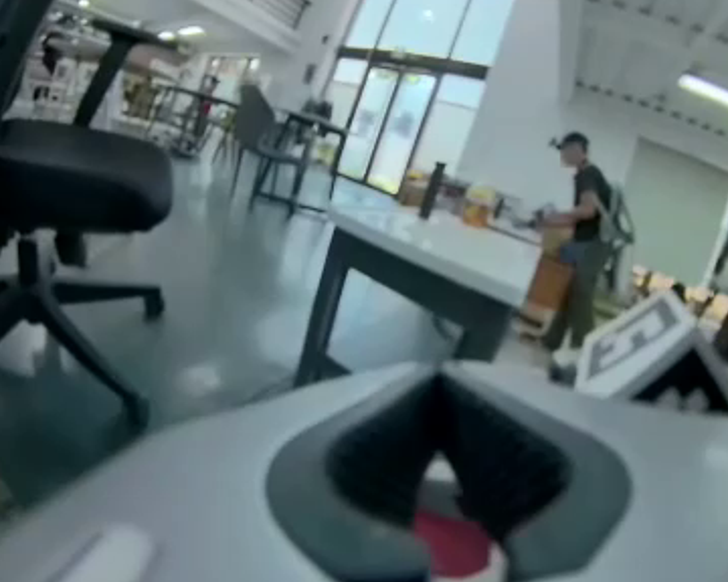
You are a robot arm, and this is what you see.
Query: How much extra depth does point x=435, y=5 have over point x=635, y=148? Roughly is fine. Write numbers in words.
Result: Three feet
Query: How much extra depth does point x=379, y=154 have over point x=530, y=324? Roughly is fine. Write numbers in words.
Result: Nine feet
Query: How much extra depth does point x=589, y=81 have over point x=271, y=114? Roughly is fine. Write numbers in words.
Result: Three feet
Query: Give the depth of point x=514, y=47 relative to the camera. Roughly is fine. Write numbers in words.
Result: Ten feet
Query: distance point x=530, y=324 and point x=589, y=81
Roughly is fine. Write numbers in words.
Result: Eleven feet
